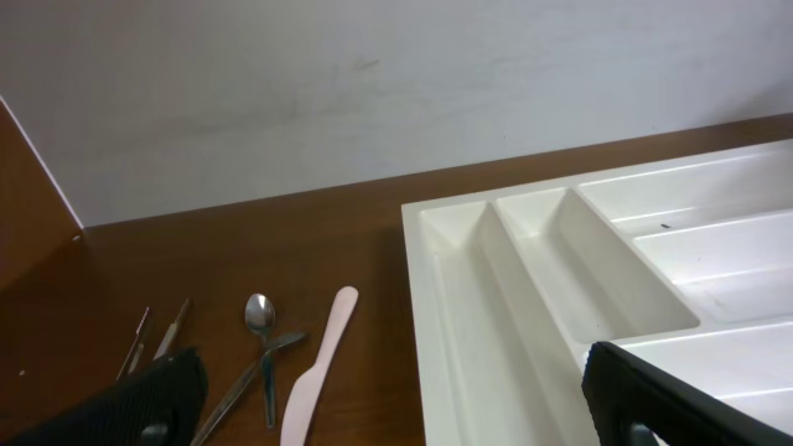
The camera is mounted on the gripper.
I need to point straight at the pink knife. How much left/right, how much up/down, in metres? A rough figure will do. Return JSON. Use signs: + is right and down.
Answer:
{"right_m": -0.07, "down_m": 0.18}
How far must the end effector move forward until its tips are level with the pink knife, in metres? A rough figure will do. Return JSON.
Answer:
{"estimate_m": 0.14}
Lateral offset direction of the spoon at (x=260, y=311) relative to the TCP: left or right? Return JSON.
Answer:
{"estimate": "left"}
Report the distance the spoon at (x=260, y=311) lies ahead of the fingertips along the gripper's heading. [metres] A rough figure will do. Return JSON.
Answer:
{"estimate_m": 0.22}
